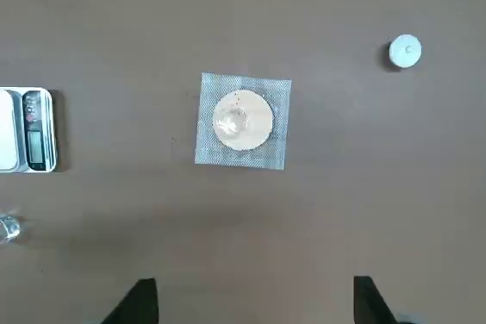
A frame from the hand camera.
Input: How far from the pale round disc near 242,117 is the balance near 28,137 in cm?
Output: 40.4 centimetres.
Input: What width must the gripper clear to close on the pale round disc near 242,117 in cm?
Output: 8.2 centimetres.
